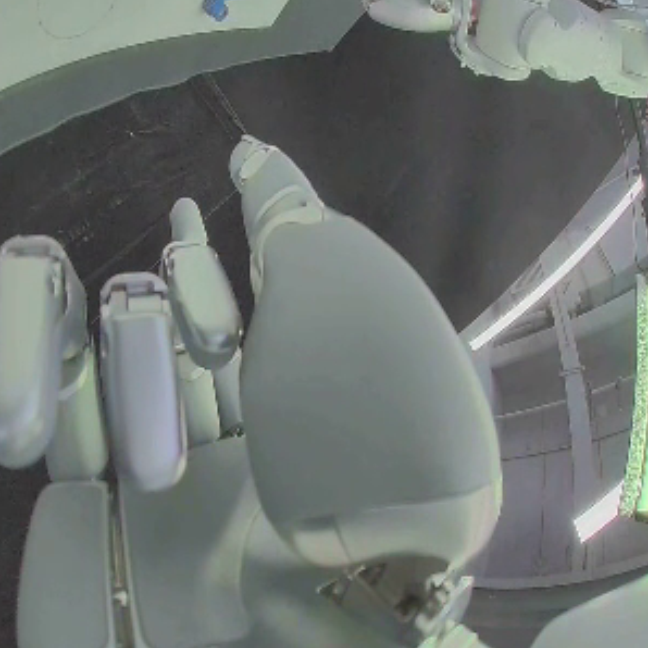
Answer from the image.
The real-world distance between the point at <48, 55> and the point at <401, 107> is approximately 38.6 inches.
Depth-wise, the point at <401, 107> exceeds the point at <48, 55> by 29.7 inches.
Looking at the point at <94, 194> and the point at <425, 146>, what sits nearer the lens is the point at <94, 194>.
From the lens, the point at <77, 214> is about 20.1 inches away.
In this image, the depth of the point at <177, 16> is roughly 7.3 inches.
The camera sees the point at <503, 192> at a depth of 38.3 inches.
